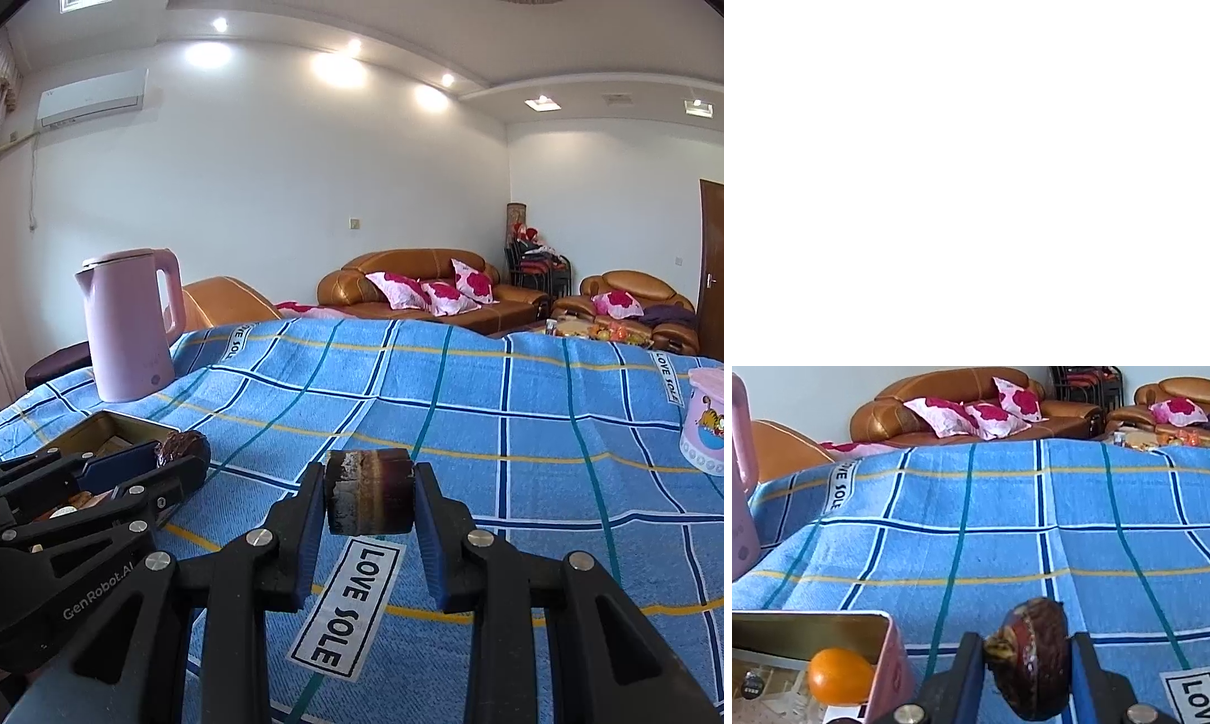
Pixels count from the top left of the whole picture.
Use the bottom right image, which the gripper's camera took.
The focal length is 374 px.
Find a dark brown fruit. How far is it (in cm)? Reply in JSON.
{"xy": [1034, 660], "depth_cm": 10.8}
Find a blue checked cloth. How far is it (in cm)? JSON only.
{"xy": [1158, 523], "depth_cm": 37.2}
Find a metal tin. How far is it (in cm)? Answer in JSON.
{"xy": [880, 620], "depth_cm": 18.6}
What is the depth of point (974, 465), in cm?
40.9
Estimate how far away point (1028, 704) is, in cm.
10.9
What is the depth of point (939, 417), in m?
2.127
